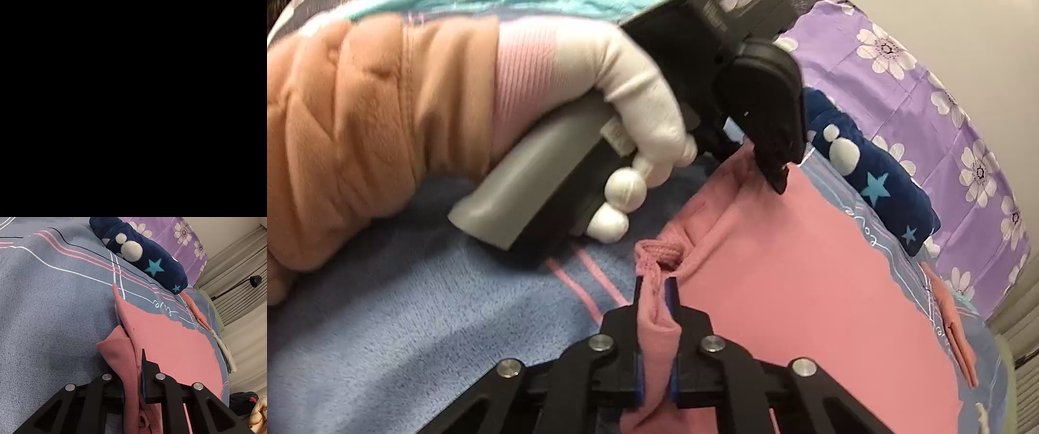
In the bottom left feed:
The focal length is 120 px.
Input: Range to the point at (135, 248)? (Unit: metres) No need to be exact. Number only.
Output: 0.28
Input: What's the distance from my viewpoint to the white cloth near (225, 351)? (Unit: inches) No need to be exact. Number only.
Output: 21
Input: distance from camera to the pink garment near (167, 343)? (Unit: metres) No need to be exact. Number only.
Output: 0.18
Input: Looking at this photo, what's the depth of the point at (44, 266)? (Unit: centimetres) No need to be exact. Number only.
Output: 10
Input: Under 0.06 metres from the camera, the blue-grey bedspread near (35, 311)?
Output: No.
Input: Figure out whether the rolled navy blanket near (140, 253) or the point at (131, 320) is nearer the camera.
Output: point at (131, 320)
